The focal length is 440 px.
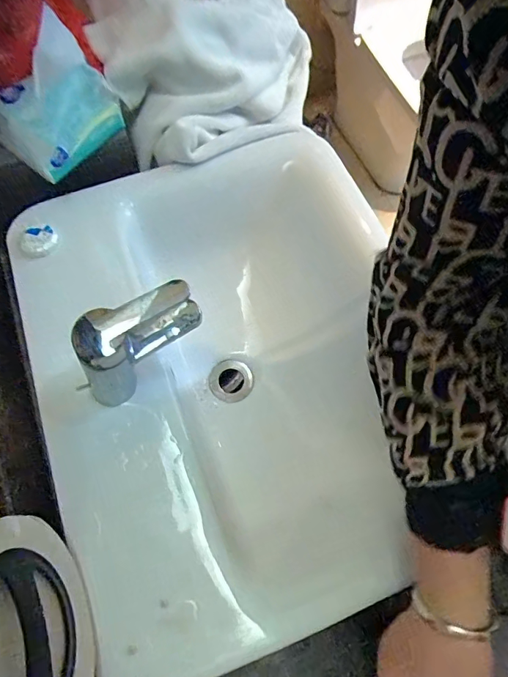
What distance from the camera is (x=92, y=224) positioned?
1.785 feet

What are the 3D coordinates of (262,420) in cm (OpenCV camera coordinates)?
(1.0, 10.6, 58.2)

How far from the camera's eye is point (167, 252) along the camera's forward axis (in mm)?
594

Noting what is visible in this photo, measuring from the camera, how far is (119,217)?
55.3 centimetres

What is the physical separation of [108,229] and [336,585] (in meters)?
0.465

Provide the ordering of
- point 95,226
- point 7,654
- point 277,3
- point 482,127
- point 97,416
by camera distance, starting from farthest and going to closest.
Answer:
point 277,3 → point 95,226 → point 97,416 → point 7,654 → point 482,127

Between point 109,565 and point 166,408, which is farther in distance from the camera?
point 166,408

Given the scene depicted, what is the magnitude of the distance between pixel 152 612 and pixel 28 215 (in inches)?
17.36

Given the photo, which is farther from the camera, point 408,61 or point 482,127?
point 408,61

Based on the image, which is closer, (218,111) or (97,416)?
(97,416)

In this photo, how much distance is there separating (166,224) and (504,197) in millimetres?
436

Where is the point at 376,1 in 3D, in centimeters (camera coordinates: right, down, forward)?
(31.9, -88.2, 113.4)

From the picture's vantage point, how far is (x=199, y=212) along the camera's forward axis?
1.933ft

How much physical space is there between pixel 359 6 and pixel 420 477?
4.044 ft

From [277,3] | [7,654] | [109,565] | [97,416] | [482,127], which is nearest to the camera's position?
[482,127]

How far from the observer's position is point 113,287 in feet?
1.863

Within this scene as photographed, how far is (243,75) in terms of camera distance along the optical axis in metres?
0.580

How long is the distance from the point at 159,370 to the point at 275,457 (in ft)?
0.607

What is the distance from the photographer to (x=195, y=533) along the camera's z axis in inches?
16.78

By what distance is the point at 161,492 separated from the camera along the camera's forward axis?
1.424ft

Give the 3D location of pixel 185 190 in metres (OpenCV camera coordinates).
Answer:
(-0.090, -0.192, 0.571)

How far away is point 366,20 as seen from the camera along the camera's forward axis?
3.766ft

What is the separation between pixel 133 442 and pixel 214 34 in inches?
18.99
